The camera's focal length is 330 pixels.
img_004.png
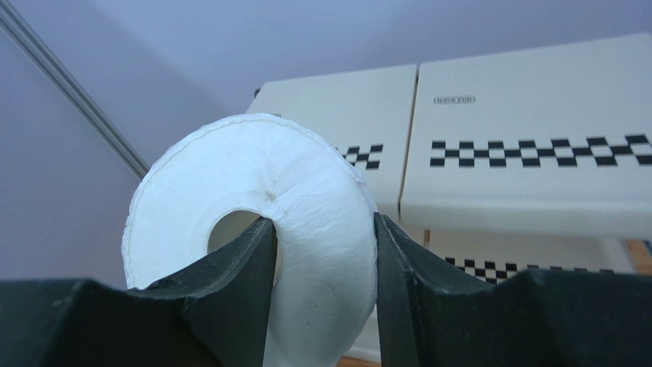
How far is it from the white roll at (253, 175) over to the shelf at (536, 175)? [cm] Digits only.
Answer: 23.2
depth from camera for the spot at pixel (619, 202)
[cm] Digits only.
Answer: 22.0
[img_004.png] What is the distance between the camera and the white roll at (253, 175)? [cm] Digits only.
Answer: 13.0
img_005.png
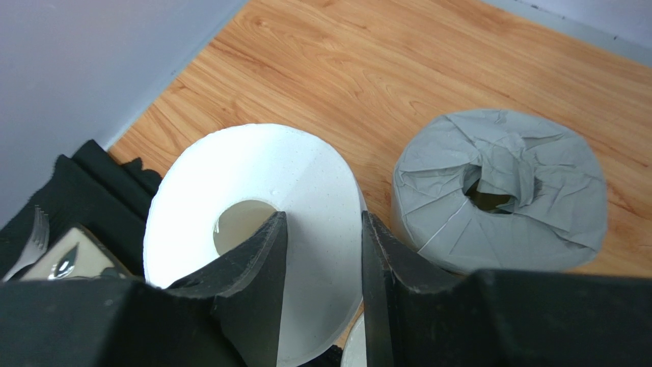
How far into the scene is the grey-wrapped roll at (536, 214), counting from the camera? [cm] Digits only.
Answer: 17.3
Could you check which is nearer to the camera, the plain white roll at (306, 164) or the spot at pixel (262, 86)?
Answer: plain white roll at (306, 164)
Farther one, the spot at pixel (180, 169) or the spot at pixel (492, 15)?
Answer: spot at pixel (492, 15)
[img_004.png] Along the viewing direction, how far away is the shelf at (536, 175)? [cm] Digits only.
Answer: 25.6
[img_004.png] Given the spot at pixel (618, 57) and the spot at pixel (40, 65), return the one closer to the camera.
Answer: spot at pixel (618, 57)
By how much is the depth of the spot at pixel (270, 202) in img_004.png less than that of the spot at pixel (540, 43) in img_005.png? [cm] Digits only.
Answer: 20.4
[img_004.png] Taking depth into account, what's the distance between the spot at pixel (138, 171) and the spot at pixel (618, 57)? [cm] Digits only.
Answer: 99.8
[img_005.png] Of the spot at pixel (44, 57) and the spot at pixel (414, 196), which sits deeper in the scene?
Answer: spot at pixel (44, 57)
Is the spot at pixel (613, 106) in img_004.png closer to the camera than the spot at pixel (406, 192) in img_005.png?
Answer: no
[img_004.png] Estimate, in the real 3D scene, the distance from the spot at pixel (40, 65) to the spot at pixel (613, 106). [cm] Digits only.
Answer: 96.1
